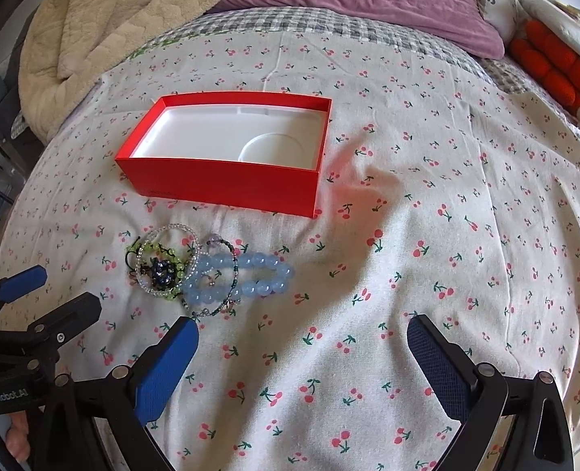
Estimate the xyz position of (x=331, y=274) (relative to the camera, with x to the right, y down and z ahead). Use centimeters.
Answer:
(3.0, 2.8, 17.6)

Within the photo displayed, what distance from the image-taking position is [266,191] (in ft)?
0.600

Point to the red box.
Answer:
[230,156]

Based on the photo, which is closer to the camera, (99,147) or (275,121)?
(275,121)

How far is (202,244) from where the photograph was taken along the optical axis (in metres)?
0.197

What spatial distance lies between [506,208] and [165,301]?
35.6 centimetres

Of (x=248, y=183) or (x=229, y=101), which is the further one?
(x=229, y=101)

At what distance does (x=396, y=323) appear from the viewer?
0.162 metres

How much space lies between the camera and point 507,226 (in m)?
0.193

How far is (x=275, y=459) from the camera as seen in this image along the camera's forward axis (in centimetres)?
12.1

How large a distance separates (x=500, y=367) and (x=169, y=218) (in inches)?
12.28

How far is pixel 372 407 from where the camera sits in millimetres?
134

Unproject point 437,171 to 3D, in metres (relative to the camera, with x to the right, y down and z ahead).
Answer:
(0.152, -0.069, 0.222)

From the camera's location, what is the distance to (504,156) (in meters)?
0.234

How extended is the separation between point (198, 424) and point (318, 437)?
0.280ft

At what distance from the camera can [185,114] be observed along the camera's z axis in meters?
0.218

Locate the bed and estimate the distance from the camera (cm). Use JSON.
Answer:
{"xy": [444, 285], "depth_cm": 16.7}

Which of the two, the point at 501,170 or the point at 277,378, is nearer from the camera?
the point at 277,378

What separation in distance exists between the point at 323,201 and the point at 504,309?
19.4 centimetres
